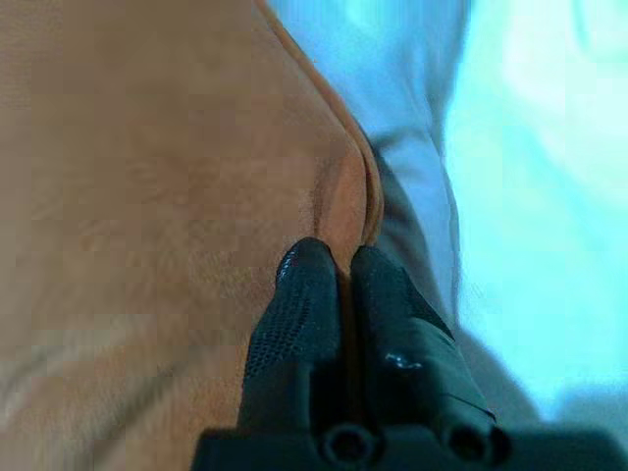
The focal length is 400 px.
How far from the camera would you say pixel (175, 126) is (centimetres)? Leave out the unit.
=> 12.6
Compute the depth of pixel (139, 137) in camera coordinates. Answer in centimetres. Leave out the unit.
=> 12.6
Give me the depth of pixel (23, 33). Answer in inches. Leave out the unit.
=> 5.9
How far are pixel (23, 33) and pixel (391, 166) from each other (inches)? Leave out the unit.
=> 5.7
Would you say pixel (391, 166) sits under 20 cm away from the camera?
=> yes
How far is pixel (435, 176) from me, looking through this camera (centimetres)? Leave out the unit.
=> 13.9
